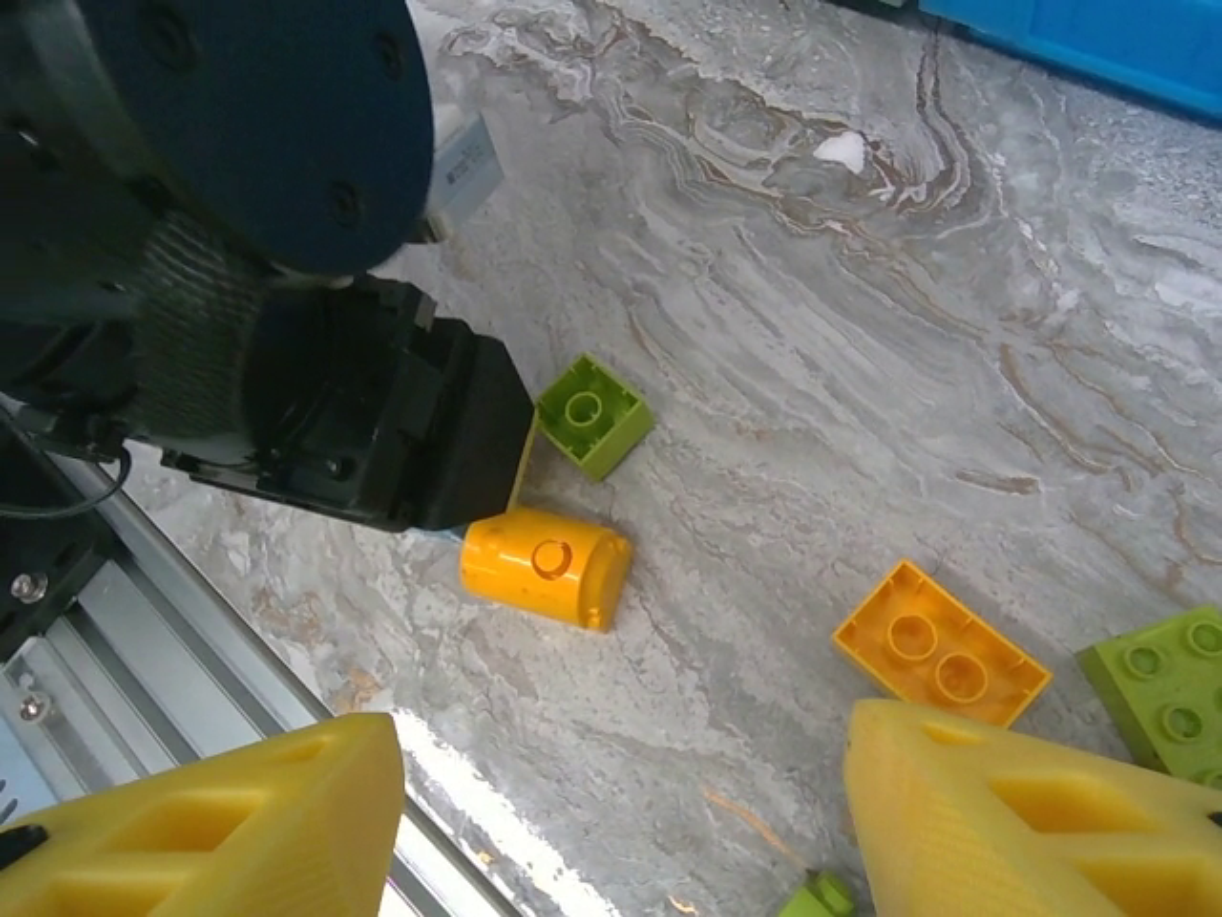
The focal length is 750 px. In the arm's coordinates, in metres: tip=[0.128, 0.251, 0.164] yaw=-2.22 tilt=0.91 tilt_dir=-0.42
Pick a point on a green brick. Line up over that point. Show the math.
Green brick: pixel (592, 415)
Going straight down, the gripper lands at: (758, 775)
Gap right in the picture ~ -0.045 m
Gap up in the picture ~ 0.121 m
Picture right, in the arm's axes = (cos(yaw), sin(yaw)) = (cos(-2.22), sin(-2.22)) = (-0.605, -0.797)
Picture up, in the arm's axes = (-sin(yaw), cos(yaw)) = (0.797, -0.605)
Move = gap right * picture right + gap up * picture up = -0.045 * (-0.605, -0.797) + 0.121 * (0.797, -0.605) = (0.124, -0.037) m
New position = tip + move = (0.128, 0.251) + (0.124, -0.037) = (0.252, 0.214) m
Distance to move = sqrt(0.124**2 + (-0.037)**2) = 0.129 m
Lined up to begin with (within 0.02 m)? 0.129 >= 0.02, so no
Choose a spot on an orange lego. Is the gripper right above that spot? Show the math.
Orange lego: pixel (927, 650)
Going straight down, the gripper lands at: (758, 775)
Gap right in the picture ~ 0.052 m
Gap up in the picture ~ 0.031 m
Picture right, in the arm's axes = (cos(yaw), sin(yaw)) = (cos(-2.22), sin(-2.22)) = (-0.605, -0.797)
Picture up, in the arm's axes = (-sin(yaw), cos(yaw)) = (0.797, -0.605)
Move = gap right * picture right + gap up * picture up = 0.052 * (-0.605, -0.797) + 0.031 * (0.797, -0.605) = (-0.007, -0.060) m
New position = tip + move = (0.128, 0.251) + (-0.007, -0.060) = (0.121, 0.191) m
Distance to move = sqrt((-0.007)**2 + (-0.060)**2) = 0.060 m
Lined up (within 0.02 m)? 0.060 >= 0.02, so no
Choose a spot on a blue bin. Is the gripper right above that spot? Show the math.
Blue bin: pixel (1152, 46)
Going straight down, the gripper lands at: (758, 775)
Gap right in the picture ~ 0.151 m
Gap up in the picture ~ 0.211 m
Picture right, in the arm's axes = (cos(yaw), sin(yaw)) = (cos(-2.22), sin(-2.22)) = (-0.605, -0.797)
Picture up, in the arm's axes = (-sin(yaw), cos(yaw)) = (0.797, -0.605)
Move = gap right * picture right + gap up * picture up = 0.151 * (-0.605, -0.797) + 0.211 * (0.797, -0.605) = (0.077, -0.248) m
New position = tip + move = (0.128, 0.251) + (0.077, -0.248) = (0.205, 0.003) m
Distance to move = sqrt(0.077**2 + (-0.248)**2) = 0.260 m
Lined up (within 0.02 m)? 0.260 >= 0.02, so no
